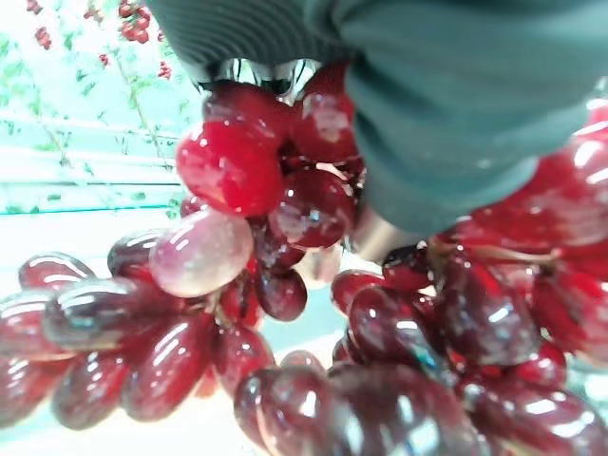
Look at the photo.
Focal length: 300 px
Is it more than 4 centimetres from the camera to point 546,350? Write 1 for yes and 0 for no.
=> 1
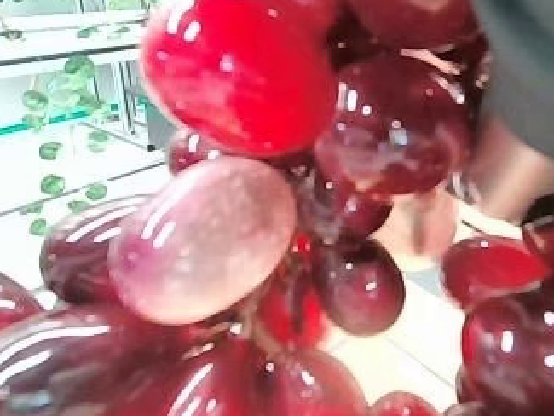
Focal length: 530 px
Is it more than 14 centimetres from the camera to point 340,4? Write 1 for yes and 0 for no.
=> 0
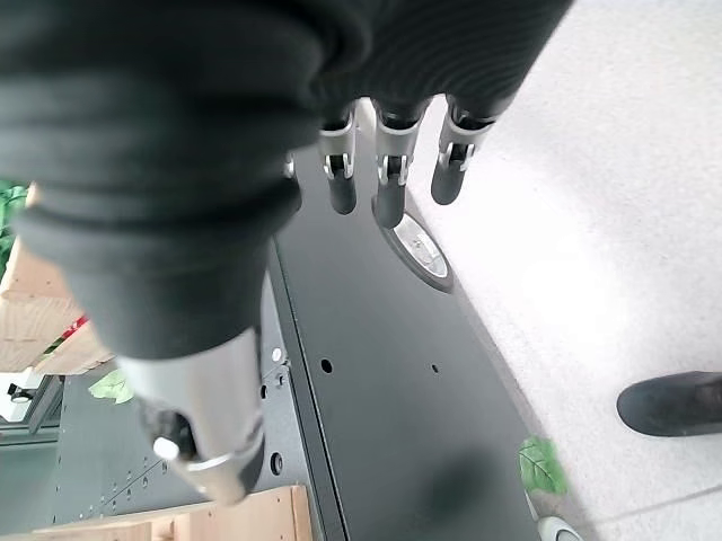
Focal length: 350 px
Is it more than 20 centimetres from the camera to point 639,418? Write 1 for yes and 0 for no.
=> 1
